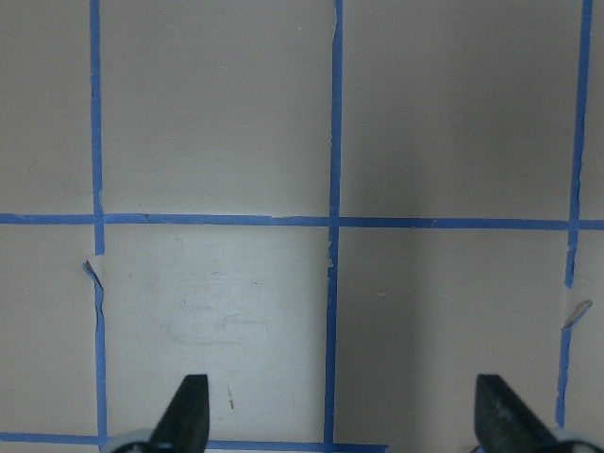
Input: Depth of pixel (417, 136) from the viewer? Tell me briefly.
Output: The camera depth at pixel (417, 136) is 0.432m.
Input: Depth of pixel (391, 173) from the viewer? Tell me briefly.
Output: The camera depth at pixel (391, 173) is 0.435m.
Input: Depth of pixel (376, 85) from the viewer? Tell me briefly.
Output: The camera depth at pixel (376, 85) is 0.428m.
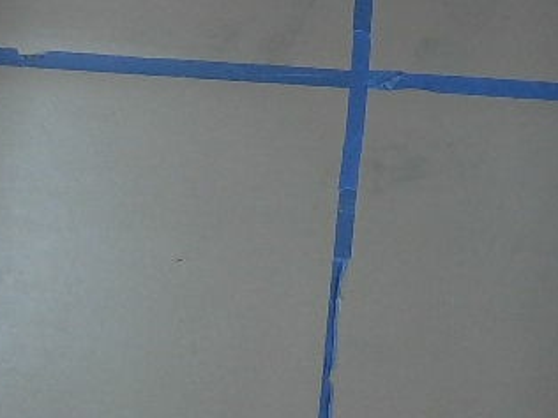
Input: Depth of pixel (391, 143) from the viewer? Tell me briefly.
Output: The camera depth at pixel (391, 143) is 0.460m.
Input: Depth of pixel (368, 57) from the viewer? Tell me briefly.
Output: The camera depth at pixel (368, 57) is 0.450m.
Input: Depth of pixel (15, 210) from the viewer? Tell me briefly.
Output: The camera depth at pixel (15, 210) is 0.462m.
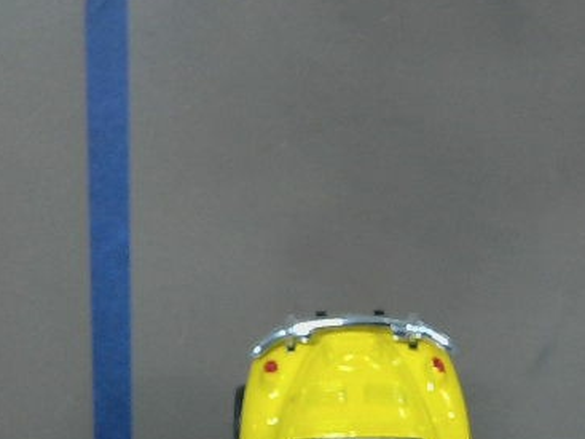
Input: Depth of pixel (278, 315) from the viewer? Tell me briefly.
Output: The camera depth at pixel (278, 315) is 0.192m.
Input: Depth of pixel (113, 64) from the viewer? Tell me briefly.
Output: The camera depth at pixel (113, 64) is 0.183m.
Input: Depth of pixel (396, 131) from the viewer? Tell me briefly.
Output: The camera depth at pixel (396, 131) is 0.187m.
